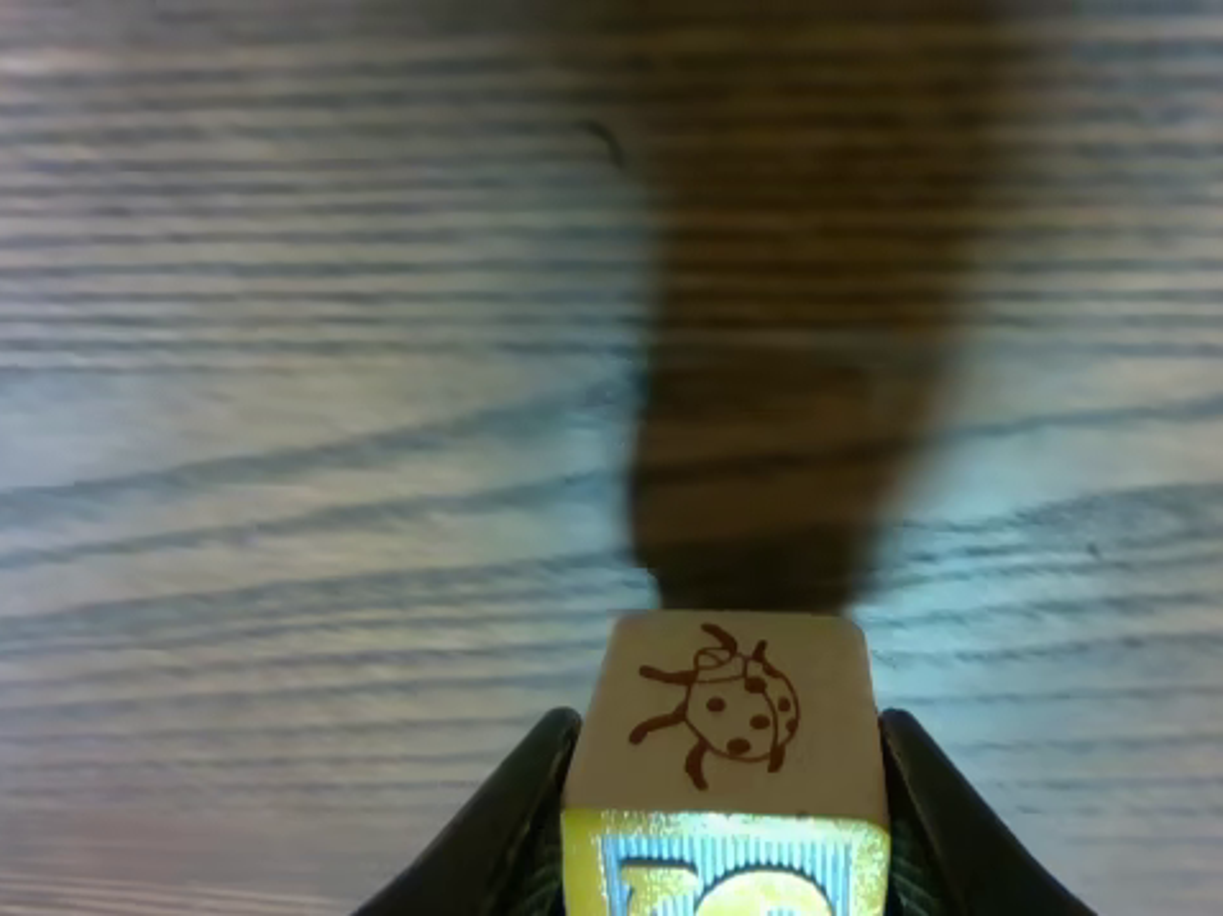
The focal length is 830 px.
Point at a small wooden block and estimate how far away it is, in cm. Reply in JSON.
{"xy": [725, 802], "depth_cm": 7.6}
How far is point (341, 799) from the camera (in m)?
0.15
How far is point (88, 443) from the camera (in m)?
0.11
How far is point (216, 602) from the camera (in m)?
0.12
